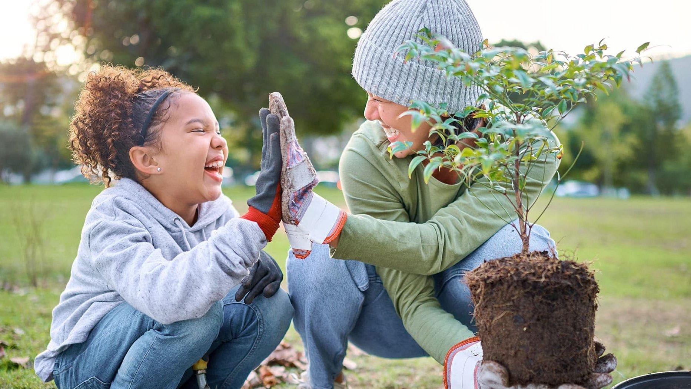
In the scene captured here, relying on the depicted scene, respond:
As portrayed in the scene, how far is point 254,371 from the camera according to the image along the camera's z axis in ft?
9.66

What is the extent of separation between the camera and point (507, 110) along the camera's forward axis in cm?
188

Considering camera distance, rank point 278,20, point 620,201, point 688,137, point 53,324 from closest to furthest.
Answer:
point 53,324 < point 278,20 < point 620,201 < point 688,137

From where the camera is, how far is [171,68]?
1703 centimetres

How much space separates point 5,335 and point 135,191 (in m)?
1.78

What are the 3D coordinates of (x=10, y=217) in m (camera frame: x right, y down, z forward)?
(-5.96, 0.41, 10.24)

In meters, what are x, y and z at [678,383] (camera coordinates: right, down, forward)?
(0.95, 0.54, 1.64)

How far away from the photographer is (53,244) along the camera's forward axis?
759cm

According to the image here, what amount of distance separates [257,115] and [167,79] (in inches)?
746

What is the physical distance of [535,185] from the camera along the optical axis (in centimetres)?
221

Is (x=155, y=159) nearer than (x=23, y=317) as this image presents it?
Yes

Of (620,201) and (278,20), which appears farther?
(620,201)

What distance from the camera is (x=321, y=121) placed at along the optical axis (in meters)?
20.9

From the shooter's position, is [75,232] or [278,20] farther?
[278,20]

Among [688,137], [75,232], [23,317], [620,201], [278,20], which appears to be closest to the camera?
[23,317]

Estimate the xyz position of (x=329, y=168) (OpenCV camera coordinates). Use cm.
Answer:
(-134, -211, 4750)

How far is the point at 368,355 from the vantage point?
353 cm

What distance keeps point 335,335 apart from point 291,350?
3.90ft

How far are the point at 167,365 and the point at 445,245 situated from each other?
104cm

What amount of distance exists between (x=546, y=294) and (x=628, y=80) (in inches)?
22.6

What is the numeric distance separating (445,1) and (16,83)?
945 inches

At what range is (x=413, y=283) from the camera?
7.25 feet

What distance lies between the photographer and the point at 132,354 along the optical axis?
1883 mm
